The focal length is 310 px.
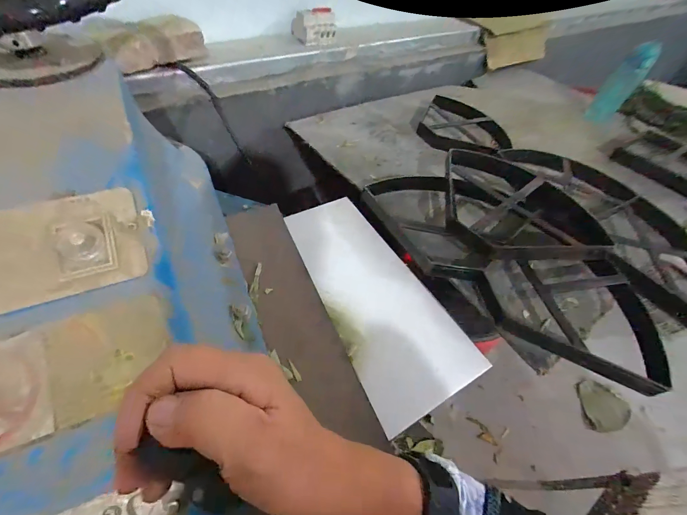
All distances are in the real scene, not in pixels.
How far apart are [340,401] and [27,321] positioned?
11.63 inches

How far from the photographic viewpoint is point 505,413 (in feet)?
4.065

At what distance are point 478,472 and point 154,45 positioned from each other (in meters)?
1.597

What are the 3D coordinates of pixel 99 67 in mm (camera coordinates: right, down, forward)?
(-307, -239, 393)

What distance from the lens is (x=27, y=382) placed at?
24.3cm

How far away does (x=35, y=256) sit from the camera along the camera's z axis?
0.269 metres

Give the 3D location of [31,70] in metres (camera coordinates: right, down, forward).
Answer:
(-0.364, -0.219, 0.365)

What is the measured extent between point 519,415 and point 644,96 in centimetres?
115.1

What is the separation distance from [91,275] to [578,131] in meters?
1.336

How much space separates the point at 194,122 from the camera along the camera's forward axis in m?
0.752

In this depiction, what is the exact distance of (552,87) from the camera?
113.3 centimetres

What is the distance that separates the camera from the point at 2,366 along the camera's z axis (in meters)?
0.243

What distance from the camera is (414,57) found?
0.980 metres

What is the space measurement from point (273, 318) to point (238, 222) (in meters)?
0.171

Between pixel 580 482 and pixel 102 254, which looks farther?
pixel 580 482

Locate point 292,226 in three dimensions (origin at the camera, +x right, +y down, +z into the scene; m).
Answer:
(-0.092, -0.056, 0.569)

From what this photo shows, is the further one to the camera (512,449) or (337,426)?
(512,449)

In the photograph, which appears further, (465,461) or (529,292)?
(465,461)

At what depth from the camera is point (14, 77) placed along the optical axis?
0.353m

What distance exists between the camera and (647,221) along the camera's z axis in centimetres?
60.1

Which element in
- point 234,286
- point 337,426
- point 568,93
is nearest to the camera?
point 337,426

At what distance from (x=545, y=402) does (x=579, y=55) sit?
123.4 cm

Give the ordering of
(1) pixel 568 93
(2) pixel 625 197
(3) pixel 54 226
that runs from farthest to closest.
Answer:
(1) pixel 568 93, (2) pixel 625 197, (3) pixel 54 226
